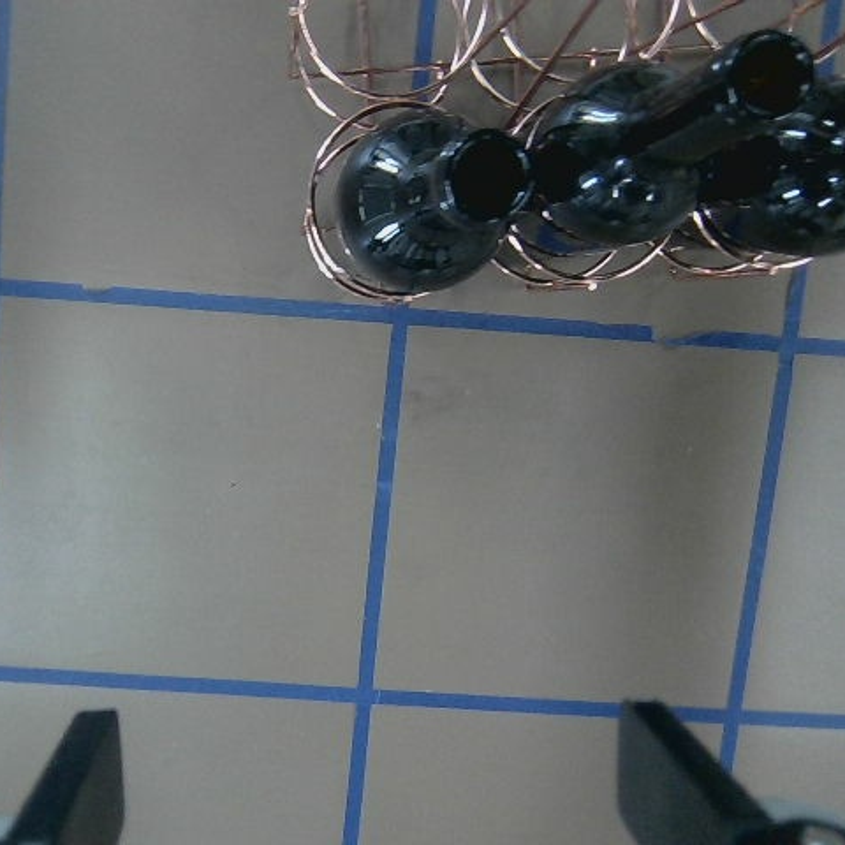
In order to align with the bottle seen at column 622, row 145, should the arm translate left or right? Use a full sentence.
In the photo, the bottle seen at column 622, row 145 is found to the right of the gripper.

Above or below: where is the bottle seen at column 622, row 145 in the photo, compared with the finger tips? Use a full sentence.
The bottle seen at column 622, row 145 appears above the finger tips in the photo.

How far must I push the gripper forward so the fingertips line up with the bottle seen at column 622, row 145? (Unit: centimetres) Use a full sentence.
The forward distance from the fingertips along the gripper's pointing direction to the bottle seen at column 622, row 145 is 15.1 centimeters.

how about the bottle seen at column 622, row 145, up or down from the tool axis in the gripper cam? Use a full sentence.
Judging by the wrist camera, the tool tip reaches alignment with the bottle seen at column 622, row 145 by moving up.

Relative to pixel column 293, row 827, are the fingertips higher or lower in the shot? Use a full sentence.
The fingertips are higher in the shot.

